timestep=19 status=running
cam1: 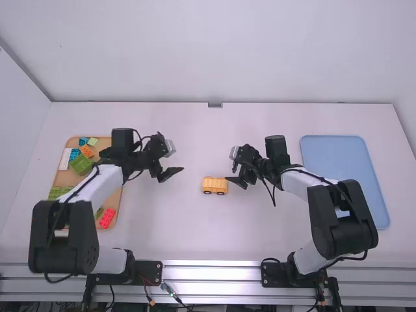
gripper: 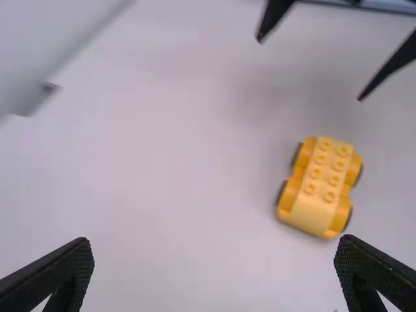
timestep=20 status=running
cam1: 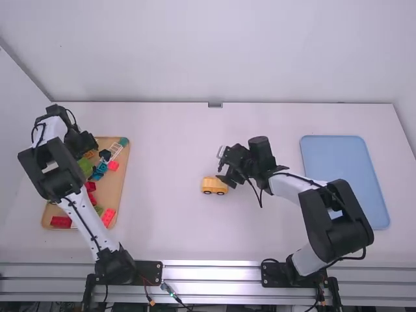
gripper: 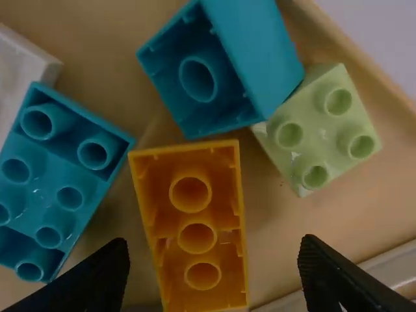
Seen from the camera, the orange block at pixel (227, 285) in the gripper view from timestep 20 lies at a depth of 3.7 inches.
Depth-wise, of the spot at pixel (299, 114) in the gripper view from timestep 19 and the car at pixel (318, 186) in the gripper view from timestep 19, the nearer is the car at pixel (318, 186) in the gripper view from timestep 19.
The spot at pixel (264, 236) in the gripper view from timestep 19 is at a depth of 9.1 inches.
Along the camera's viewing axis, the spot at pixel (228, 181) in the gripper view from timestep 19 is 10.4 inches out.
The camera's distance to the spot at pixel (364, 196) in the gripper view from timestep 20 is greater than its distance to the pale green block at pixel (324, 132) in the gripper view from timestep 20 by 1.2 inches.
